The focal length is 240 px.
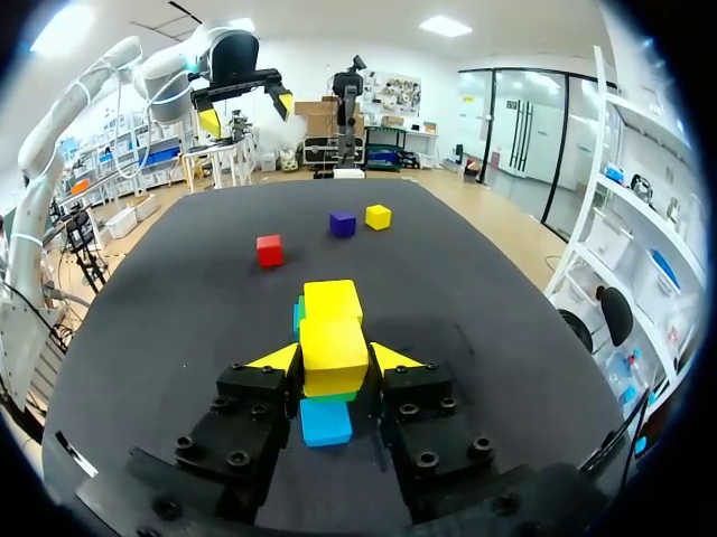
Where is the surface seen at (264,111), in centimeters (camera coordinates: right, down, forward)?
(-134.6, -259.3, 334.1)

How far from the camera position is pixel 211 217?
1.388ft

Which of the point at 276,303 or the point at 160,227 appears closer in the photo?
the point at 276,303

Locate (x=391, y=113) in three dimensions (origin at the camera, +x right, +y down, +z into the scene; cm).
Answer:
(92.7, -282.1, 382.5)

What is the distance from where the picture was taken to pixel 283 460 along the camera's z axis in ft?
0.383

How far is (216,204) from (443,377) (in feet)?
1.810

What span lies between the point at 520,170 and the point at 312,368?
429.4 cm

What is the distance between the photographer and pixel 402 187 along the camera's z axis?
1.944 feet

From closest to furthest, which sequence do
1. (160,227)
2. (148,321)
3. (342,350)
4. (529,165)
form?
1. (342,350)
2. (148,321)
3. (160,227)
4. (529,165)

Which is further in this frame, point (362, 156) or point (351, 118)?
point (362, 156)

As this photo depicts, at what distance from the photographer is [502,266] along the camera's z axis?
312mm

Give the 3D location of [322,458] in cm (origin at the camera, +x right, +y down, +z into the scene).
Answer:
(-1.4, 13.7, 12.1)

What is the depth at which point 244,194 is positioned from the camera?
0.525 m

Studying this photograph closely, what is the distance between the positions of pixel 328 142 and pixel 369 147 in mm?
818

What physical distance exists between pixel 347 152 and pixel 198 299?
8.111ft

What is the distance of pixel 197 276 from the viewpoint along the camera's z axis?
27.3 cm

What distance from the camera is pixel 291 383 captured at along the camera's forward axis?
8.0 cm

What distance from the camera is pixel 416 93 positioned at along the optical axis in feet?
11.836

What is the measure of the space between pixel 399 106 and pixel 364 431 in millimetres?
4880

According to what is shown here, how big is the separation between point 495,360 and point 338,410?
163 mm

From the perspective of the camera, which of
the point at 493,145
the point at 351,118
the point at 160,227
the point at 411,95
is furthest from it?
the point at 411,95

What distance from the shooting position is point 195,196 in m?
0.535

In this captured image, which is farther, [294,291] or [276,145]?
[276,145]
